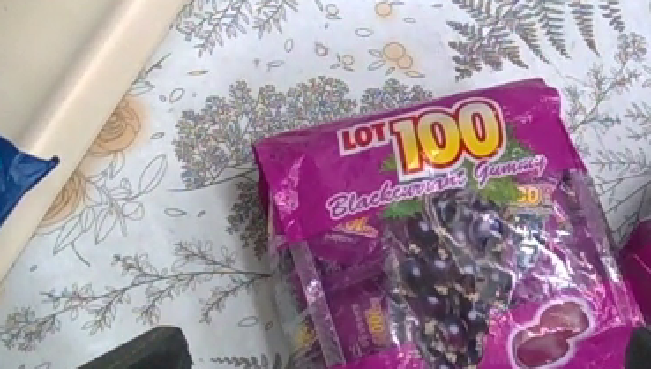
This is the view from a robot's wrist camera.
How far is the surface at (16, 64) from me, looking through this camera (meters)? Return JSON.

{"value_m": 0.335}

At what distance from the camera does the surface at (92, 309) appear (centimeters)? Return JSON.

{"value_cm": 33.5}

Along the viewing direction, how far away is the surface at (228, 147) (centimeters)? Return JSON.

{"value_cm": 36.4}

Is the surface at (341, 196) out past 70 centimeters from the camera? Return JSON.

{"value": false}

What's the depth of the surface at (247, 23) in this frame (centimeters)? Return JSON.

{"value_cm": 38.5}

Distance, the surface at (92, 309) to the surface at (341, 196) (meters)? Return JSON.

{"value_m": 0.124}

